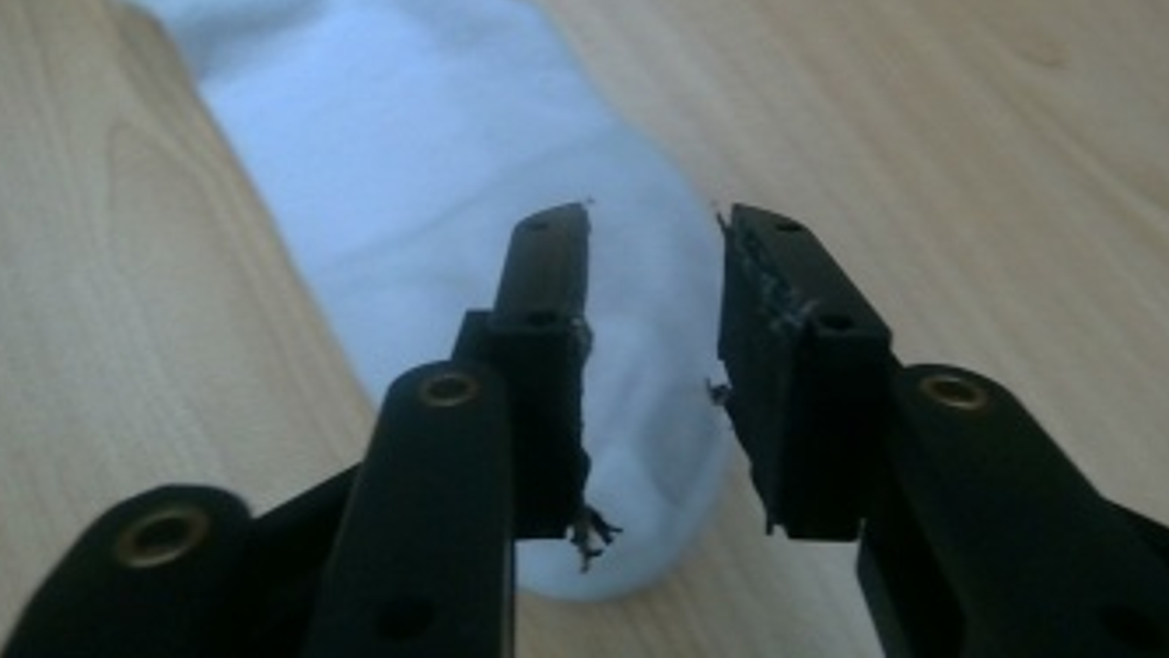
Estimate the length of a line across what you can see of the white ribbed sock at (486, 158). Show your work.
Real span ≈ 7.9 cm
Endpoints: (306, 274), (592, 91)
Apparent span = √((592 − 306)² + (274 − 91)²) = 340 px
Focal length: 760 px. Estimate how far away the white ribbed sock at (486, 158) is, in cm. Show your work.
Distance from the camera = focal length × real span / apparent span = 760 × 7.9 / 340 = 17.7 cm
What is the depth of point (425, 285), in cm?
16.7
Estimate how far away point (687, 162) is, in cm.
18.6
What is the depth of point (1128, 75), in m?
0.211
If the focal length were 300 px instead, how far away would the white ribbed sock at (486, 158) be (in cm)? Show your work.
Distance from the camera = focal length × real span / apparent span = 300 × 7.9 / 340 = 7.0 cm
